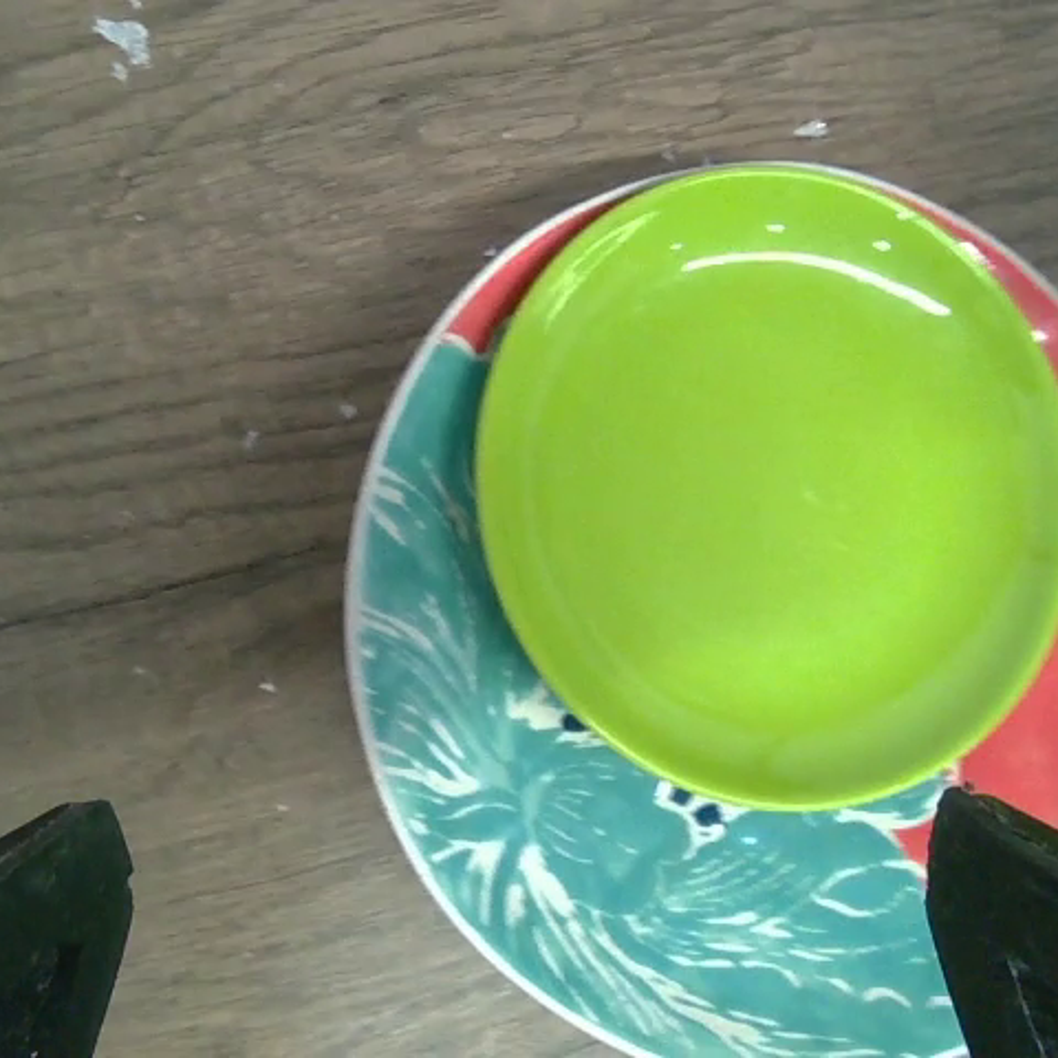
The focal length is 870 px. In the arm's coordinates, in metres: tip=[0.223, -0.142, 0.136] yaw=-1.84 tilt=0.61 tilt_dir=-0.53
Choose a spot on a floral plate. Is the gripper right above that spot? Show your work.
Floral plate: at (468, 706)
Where the gripper would land: (447, 764)
Error right in the picture ≈ 0.005 m
Error up in the picture ≈ 0.013 m
Picture right, in the arm's axes = (cos(yaw), sin(yaw)) = (cos(-1.84), sin(-1.84)) = (-0.266, -0.964)
Picture up, in the arm's axes = (-sin(yaw), cos(yaw)) = (0.964, -0.266)
Move = error right × picture right + error up × picture up = 0.005 × (-0.266, -0.964) + 0.013 × (0.964, -0.266) = (0.011, -0.008) m
Goal = tip + move = (0.223, -0.142) + (0.011, -0.008) = (0.234, -0.150) m
Distance to move = √(0.011² + (-0.008)²) = 0.014 m
Lined up (within 0.02 m)? 0.014 < 0.02, so yes
